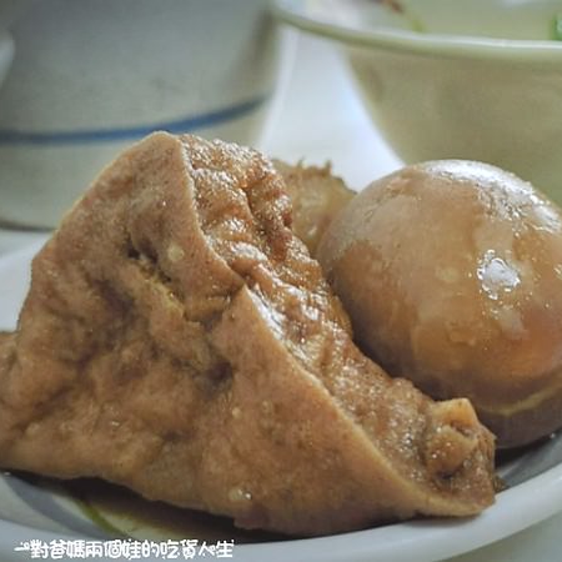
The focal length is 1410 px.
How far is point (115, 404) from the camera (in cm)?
21.9
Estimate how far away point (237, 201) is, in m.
0.217
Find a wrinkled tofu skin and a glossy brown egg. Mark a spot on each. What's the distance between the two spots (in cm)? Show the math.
Wrinkled tofu skin: pixel (209, 364), depth ≈ 21.3 cm
Glossy brown egg: pixel (475, 292), depth ≈ 22.1 cm
Difference across the image ≈ 4.2 cm
Depth difference = 22.1 − 21.3 = 0.8 cm
Distance = √(difference across the image² + depth difference²) = √(4.2² + 0.8²) = 4.3 cm
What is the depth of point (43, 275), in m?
0.220
